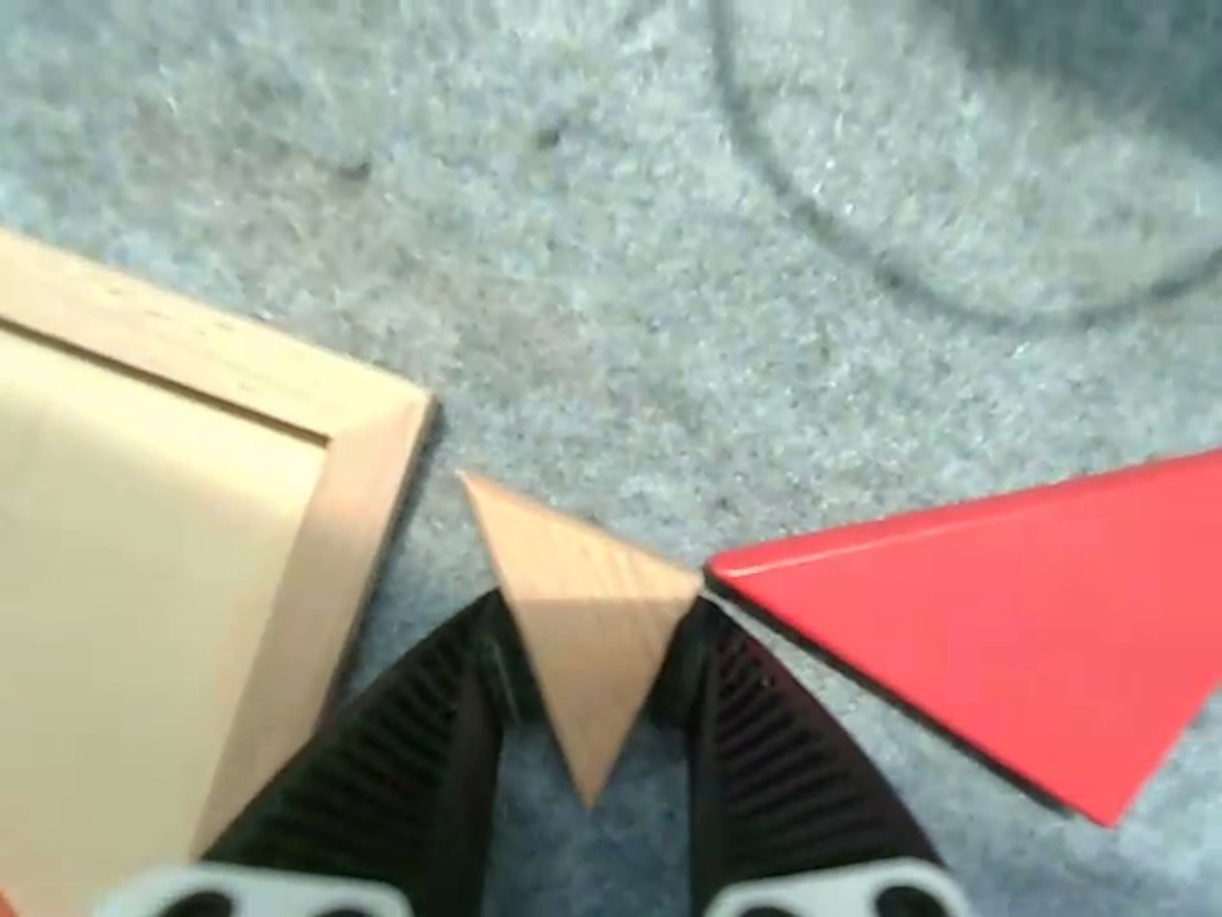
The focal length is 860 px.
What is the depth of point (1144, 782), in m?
0.12
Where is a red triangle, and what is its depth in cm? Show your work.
Pixel: (1045, 619)
Endpoints: (963, 504), (1018, 772)
Size in the image = sqrt((1018 - 963)^2 + (772 - 504)^2) = 274 px
Actual size: about 3.8 cm
Distance from the camera = focal length * actual size / size in the image = 860 * 3.8 / 274 = 11.9 cm
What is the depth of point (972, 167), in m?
0.12
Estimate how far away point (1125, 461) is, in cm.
12.3
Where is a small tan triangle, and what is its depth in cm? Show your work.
Pixel: (596, 602)
Endpoints: (523, 641), (700, 576)
Size in the image = sqrt((700 - 523)^2 + (641 - 576)^2) = 189 px
Actual size: about 2.5 cm
Distance from the camera = focal length * actual size / size in the image = 860 * 2.5 / 189 = 11.4 cm
